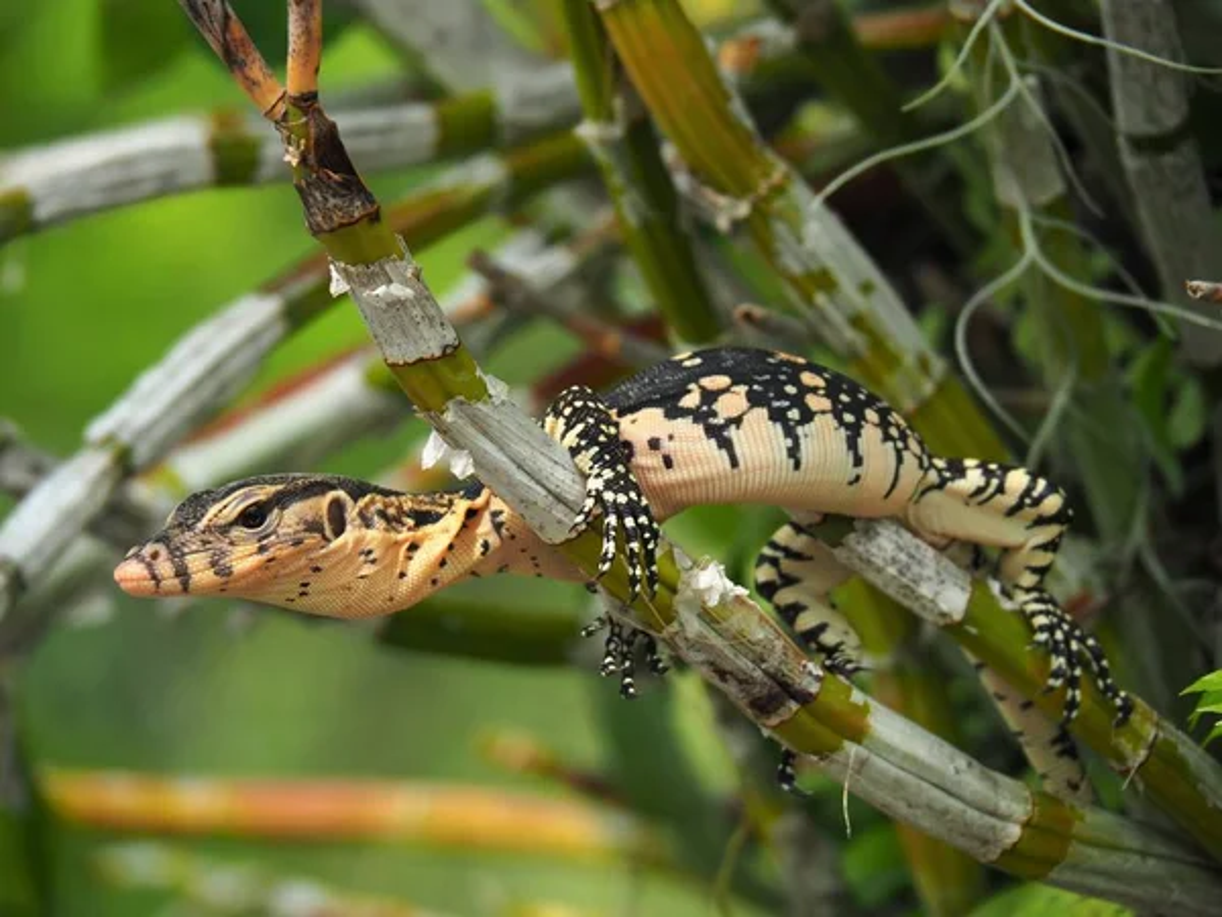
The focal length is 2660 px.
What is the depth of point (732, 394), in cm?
33.9
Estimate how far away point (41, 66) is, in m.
0.561
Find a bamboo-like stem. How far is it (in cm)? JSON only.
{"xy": [351, 814], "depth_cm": 55.2}
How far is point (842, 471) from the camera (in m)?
0.340
